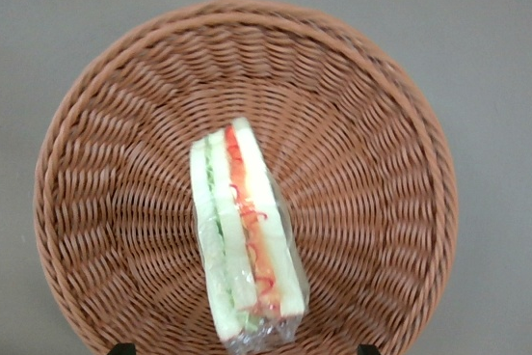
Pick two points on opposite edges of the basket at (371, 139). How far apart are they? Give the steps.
Real size ≈ 29.0 cm
Edge pixels: (75, 329), (416, 88)
Apparent size = √((416 − 75)² + (329 − 88)²) = 418 px
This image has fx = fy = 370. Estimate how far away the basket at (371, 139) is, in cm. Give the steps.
Distance from the camera = focal length × real size / apparent size = 370 × 29.0 / 418 = 25.7 cm
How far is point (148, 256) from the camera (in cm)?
30.4
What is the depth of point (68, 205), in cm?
27.0
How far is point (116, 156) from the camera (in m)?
0.286
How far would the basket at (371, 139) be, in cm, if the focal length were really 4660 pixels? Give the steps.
Distance from the camera = focal length × real size / apparent size = 4660 × 29.0 / 418 = 323.3 cm
